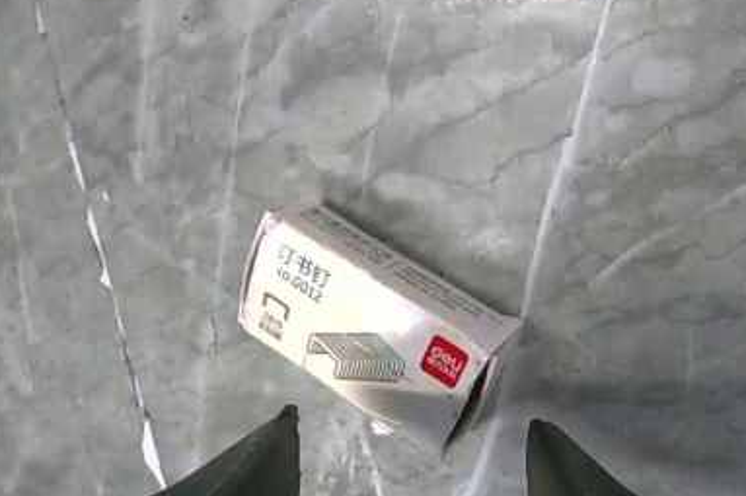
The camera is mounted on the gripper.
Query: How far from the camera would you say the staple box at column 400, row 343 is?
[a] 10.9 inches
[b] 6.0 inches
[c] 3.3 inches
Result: [b] 6.0 inches
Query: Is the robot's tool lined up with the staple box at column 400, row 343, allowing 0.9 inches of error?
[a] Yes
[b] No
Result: [a] Yes
